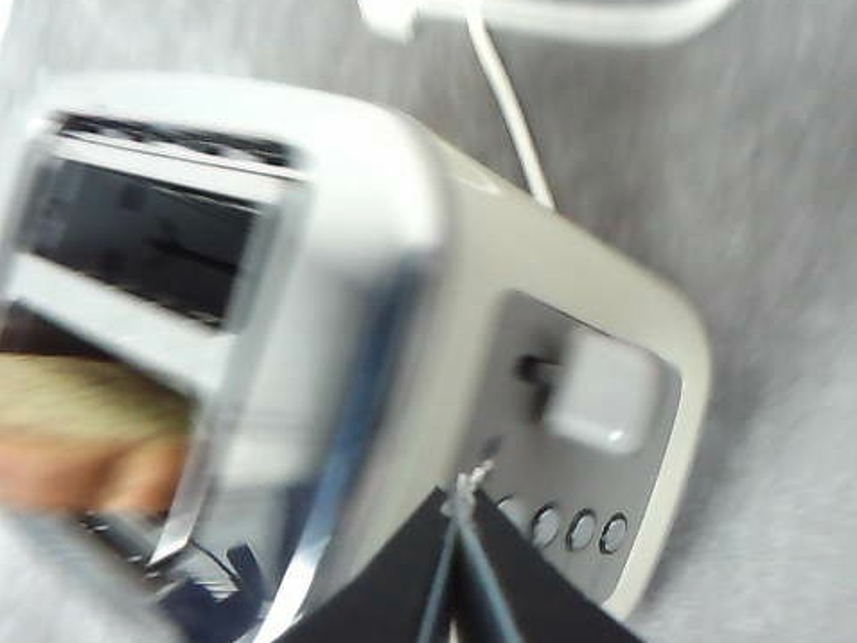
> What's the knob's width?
To grasp the knob, the gripper must open about 0.025 metres.
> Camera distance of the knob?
The estimated depth of the knob from the camera is 0.194 metres.
